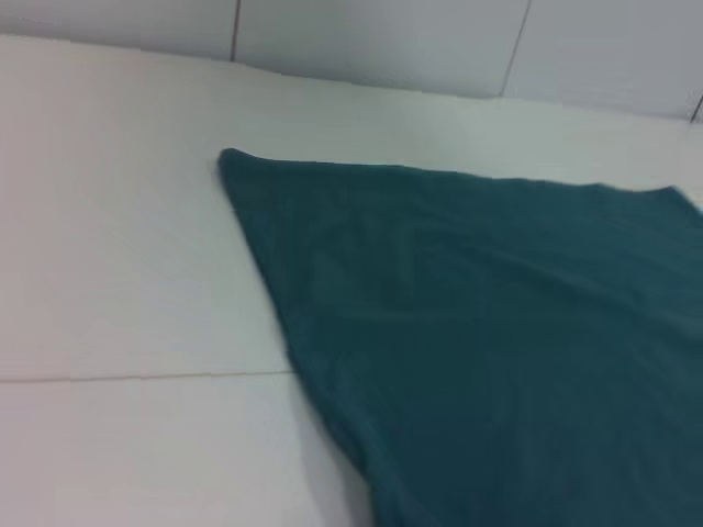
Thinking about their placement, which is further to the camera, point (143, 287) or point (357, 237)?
point (357, 237)

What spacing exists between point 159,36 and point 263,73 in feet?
0.43

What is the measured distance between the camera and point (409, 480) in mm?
324

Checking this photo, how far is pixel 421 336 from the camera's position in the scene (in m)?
0.43

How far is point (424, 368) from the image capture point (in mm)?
402

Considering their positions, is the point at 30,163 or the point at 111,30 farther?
the point at 111,30

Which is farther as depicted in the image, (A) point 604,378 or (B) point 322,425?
(A) point 604,378

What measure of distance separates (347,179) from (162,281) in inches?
9.39

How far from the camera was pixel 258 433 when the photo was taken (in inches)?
13.11

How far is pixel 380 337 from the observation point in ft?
1.37

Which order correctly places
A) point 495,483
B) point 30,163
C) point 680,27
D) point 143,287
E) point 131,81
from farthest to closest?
point 680,27
point 131,81
point 30,163
point 143,287
point 495,483

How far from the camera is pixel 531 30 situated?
0.97 m

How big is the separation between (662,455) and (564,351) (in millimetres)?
91

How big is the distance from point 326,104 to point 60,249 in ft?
1.47

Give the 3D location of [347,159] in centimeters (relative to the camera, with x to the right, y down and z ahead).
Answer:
(0.4, -10.8, 66.7)

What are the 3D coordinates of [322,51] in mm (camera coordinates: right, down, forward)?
(-29, -291, 900)

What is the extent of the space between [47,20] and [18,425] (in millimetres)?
641

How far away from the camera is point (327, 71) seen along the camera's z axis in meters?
0.92

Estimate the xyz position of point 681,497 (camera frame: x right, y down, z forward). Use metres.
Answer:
(0.178, 0.122, 0.357)

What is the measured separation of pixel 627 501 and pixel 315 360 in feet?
0.59

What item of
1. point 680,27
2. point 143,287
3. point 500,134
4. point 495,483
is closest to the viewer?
point 495,483

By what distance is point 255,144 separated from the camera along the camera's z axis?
2.138 ft

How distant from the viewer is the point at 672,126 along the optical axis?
1.07 m
